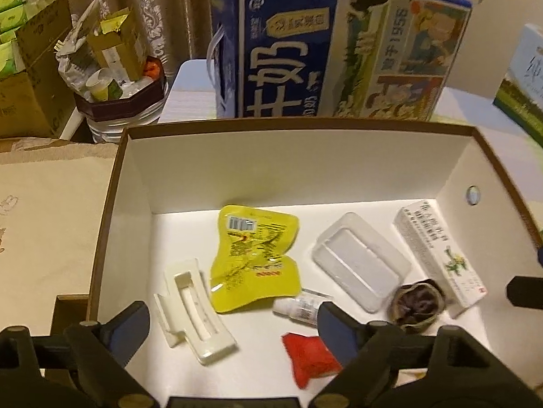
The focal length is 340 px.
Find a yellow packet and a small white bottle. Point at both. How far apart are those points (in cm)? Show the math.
Yellow packet: pixel (251, 269), depth ≈ 29.3 cm
Small white bottle: pixel (300, 308), depth ≈ 26.7 cm
Offset across the image ≈ 5.0 cm
Depth offset = 29.3 - 26.7 = 2.6 cm
Total distance = √(offset across the image² + depth offset²) = √(5.0² + 2.6²) = 5.6 cm
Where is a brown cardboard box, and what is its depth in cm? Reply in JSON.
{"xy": [32, 103], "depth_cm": 81.9}
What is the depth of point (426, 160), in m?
0.304
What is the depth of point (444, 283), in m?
0.280
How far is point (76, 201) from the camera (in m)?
0.743
